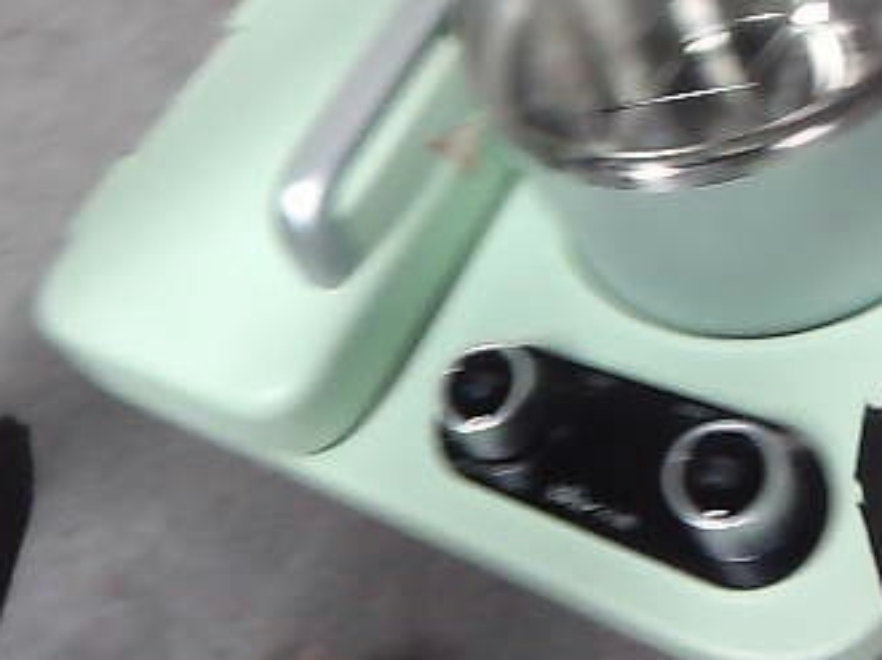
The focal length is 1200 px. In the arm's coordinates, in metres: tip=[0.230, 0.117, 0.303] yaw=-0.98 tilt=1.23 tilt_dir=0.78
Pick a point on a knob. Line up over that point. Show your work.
Knob: pixel (490, 394)
Spot straight below the gripper: below the image
Error right in the image ≈ -0.081 m
Error up in the image ≈ 0.159 m
Image right, in the arm's axes = (cos(yaw), sin(yaw)) = (cos(-0.98), sin(-0.98)) = (0.557, -0.830)
Image up, in the arm's axes = (-sin(yaw), cos(yaw)) = (0.830, 0.557)
Move = error right × image right + error up × image up = -0.081 × (0.557, -0.830) + 0.159 × (0.830, 0.557) = (0.087, 0.156) m
Goal = tip + move = (0.230, 0.117) + (0.087, 0.156) = (0.317, 0.273) m
Length of the move = √(0.087² + 0.156²) = 0.179 m
Lined up to begin with (within 0.02 m)? 0.179 ≥ 0.02, so no
